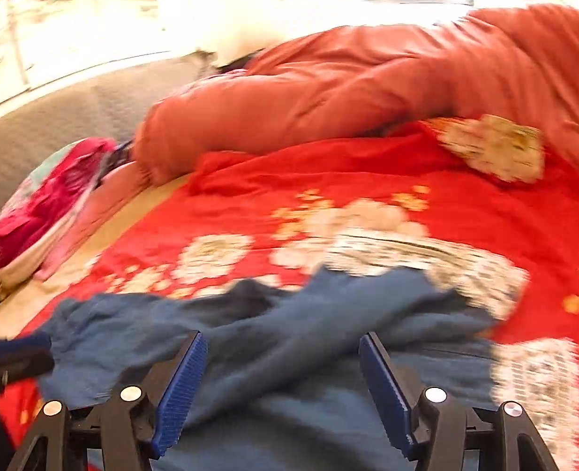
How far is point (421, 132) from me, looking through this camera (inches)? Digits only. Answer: 16.2
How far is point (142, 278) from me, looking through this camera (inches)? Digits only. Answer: 14.7
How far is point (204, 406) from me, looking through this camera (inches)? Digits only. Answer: 6.4
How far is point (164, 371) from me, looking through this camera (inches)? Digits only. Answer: 3.2
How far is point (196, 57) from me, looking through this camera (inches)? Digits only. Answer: 67.3
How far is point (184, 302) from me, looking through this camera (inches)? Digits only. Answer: 10.8
